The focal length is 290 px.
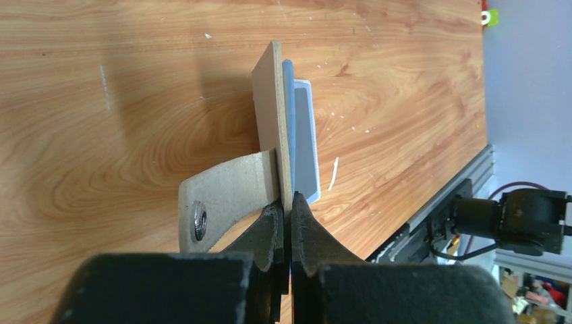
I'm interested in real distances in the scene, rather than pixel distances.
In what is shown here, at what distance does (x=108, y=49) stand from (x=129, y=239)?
0.101 meters

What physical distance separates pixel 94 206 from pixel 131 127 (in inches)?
1.77

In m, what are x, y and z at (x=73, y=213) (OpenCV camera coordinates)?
(-0.107, 0.024, 0.142)

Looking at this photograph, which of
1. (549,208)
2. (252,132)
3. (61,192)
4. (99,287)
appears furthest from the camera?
(549,208)

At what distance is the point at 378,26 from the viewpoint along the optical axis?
32.4cm

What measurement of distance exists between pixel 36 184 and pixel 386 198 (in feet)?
1.052

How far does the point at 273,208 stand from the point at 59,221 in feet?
0.348

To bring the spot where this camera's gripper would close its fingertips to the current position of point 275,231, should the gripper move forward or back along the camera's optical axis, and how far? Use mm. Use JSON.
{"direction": "back", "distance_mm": 54}

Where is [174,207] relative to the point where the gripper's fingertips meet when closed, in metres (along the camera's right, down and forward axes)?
(-0.069, 0.008, 0.027)

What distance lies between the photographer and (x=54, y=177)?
0.136m

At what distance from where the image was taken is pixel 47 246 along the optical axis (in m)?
0.135

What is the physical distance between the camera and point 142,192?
0.163 m

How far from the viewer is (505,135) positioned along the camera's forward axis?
0.675m

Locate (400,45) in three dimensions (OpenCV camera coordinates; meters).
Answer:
(0.136, -0.148, 0.361)

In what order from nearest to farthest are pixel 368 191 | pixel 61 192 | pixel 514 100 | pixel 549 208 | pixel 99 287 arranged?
pixel 99 287
pixel 61 192
pixel 368 191
pixel 549 208
pixel 514 100

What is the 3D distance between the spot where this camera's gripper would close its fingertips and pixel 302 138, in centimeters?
8.1

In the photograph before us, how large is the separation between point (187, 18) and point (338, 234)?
0.731 ft

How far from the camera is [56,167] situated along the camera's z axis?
13.7 cm

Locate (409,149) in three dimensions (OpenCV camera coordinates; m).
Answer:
(0.157, -0.021, 0.388)

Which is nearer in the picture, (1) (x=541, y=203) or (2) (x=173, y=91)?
(2) (x=173, y=91)

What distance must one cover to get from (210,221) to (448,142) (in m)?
0.494

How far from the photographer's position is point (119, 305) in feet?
0.101

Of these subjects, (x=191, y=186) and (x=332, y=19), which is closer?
(x=191, y=186)

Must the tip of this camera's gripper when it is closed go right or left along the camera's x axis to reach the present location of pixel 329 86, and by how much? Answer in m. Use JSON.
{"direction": "right", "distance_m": 0.037}

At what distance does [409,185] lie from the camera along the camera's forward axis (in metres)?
0.393

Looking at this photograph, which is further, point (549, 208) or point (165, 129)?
point (549, 208)

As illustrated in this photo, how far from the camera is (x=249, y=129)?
211 mm
